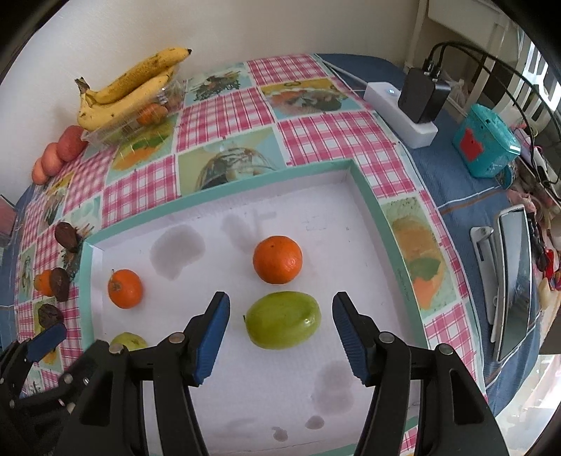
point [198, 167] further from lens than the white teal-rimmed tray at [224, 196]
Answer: Yes.
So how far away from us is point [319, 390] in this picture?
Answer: 13.5 cm.
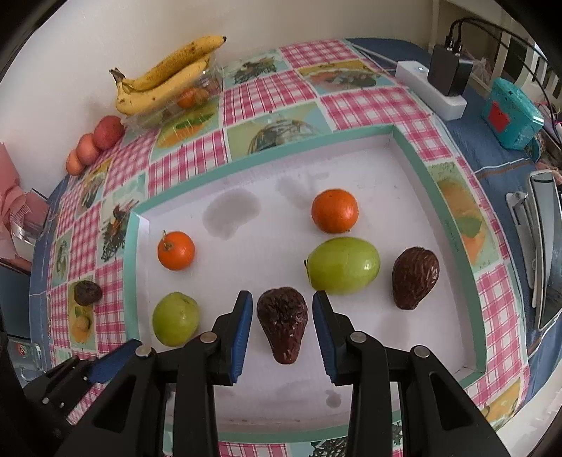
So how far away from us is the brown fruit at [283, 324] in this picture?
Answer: 12.8 cm.
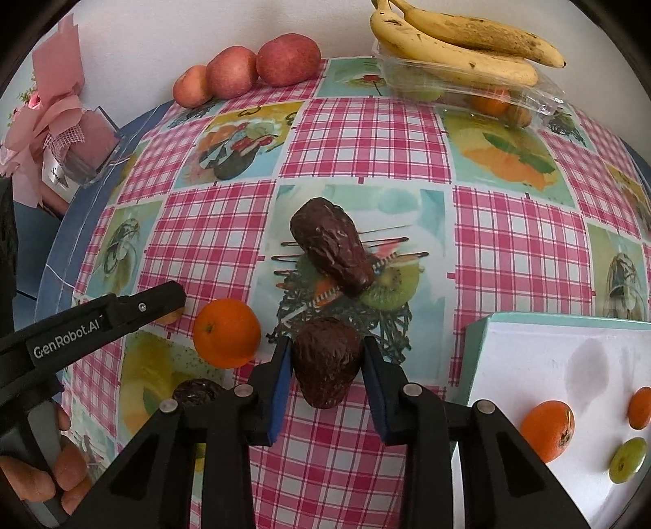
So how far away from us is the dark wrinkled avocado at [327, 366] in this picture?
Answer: 10.0 cm.
